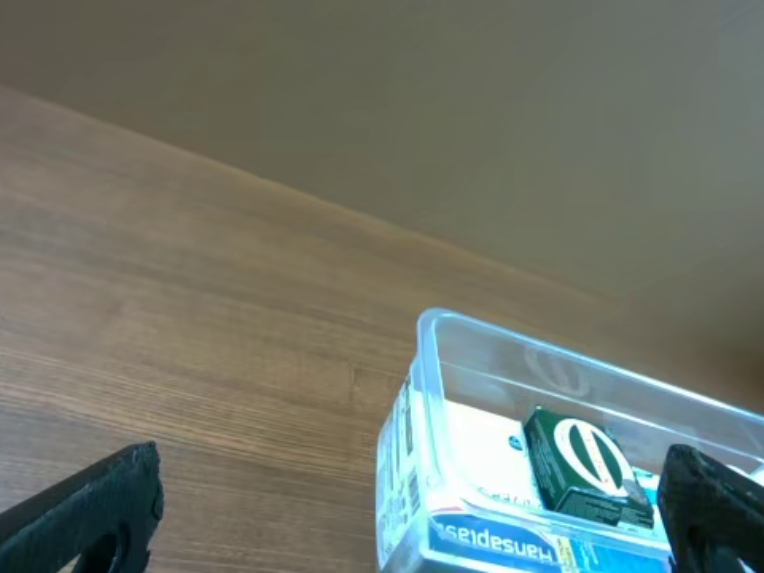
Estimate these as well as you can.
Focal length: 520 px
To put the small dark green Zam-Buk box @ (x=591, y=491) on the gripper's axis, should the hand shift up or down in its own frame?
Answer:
down
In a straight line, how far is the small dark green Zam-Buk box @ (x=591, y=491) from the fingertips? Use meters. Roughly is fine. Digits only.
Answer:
0.23
